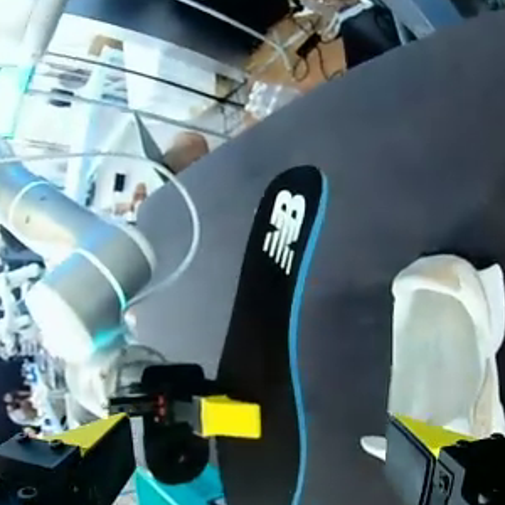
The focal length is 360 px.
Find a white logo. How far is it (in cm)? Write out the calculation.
Location: (288, 211)
Edges: (276, 262), (292, 196)
Size in pixels = sqrt((292 - 276)^2 + (262 - 196)^2) = 68 px
Actual size: about 4.5 cm
Depth = focal length * actual size / size in pixels = 360 * 4.5 / 68 = 23.8 cm
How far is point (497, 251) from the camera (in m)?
0.289
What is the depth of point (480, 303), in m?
0.233
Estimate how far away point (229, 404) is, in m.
0.219
